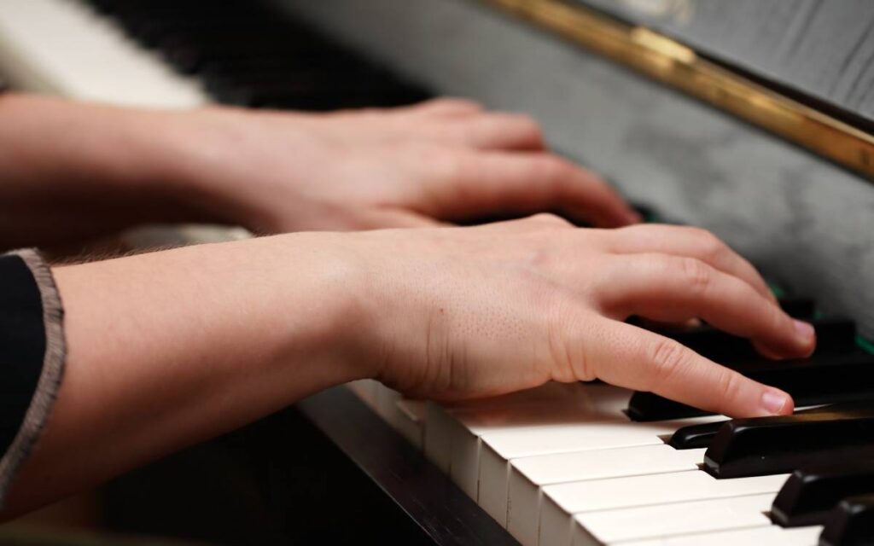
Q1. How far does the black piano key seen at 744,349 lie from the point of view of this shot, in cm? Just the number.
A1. 50.4

